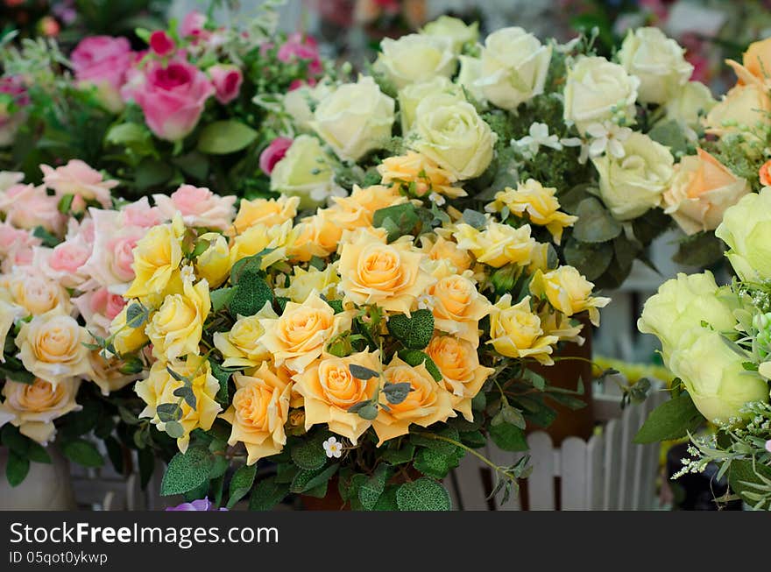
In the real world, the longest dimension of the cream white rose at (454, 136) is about 7.7 centimeters.
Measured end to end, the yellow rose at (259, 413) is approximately 7.5 centimeters.
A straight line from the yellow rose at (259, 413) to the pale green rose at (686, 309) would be 31.8 centimeters long.
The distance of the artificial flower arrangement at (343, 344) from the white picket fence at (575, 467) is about 37.9 centimeters.
